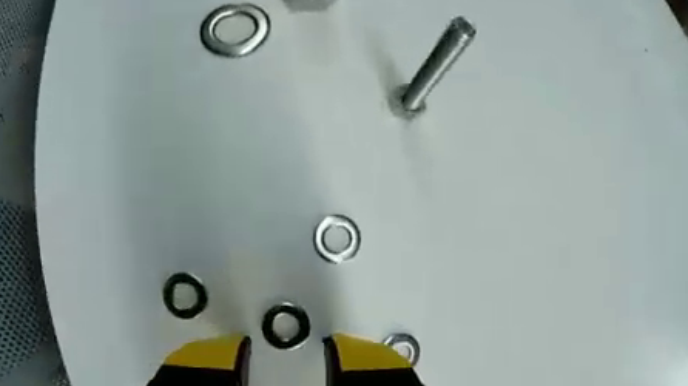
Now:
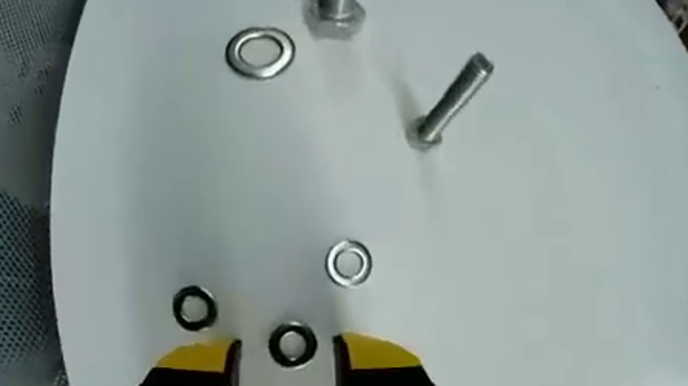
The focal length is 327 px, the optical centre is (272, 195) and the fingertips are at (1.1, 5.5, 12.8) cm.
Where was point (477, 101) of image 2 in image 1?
[460, 64]
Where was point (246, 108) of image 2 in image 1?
[224, 88]
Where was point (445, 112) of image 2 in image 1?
[428, 79]
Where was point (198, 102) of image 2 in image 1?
[175, 85]
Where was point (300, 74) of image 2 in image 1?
[276, 49]
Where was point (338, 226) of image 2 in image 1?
[324, 201]
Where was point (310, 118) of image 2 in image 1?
[290, 92]
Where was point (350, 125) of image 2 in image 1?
[332, 98]
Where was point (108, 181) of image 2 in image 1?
[92, 172]
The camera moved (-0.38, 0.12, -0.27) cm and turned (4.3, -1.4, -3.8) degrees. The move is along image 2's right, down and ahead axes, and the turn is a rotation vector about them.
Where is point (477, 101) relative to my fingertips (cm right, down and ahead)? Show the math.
In image 1: (460, 64)
Lens distortion: too large to triangulate
Depth by eye ≈ 15.1 cm
Right of the camera ≈ 11.4 cm
Down from the camera ≈ -5.3 cm
Offset = (right, down, depth) − fingertips = (11.4, -5.3, 15.1) − (1.1, 5.5, 12.8) = (10.3, -10.8, 2.3) cm
Between the fingers? no
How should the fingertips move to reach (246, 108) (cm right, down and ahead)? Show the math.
In image 1: (224, 88)
Lens distortion: small
Without the rotation = (224, 88) rotated by (-4.3, 1.4, 3.8) degrees = (239, 112)
Parallax in x = 239 − 246 = -7 px, too small to triangulate
Depth by eye ≈ 15.4 cm
Right of the camera = (x − centre x) × depth ÷ focal length = (246 − 272) × 15.4 ÷ 327 = -1.2 cm
Down from the camera = (y − centre y) × depth ÷ focal length = (108 − 195) × 15.4 ÷ 327 = -4.1 cm
Offset = (right, down, depth) − fingertips = (-1.2, -4.1, 15.4) − (1.1, 5.5, 12.8) = (-2.3, -9.6, 2.6) cm
Between the fingers? no
